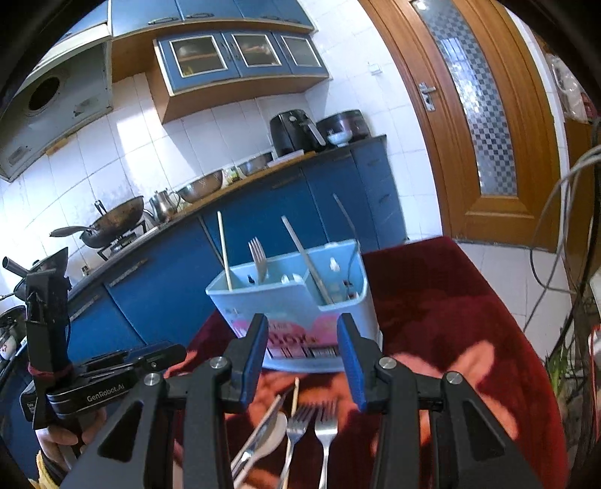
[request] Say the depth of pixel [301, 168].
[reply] 923 mm.
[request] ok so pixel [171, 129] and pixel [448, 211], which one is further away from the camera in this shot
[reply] Pixel [448, 211].
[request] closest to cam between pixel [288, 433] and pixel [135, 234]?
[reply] Pixel [288, 433].
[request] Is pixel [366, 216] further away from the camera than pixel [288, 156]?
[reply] Yes.
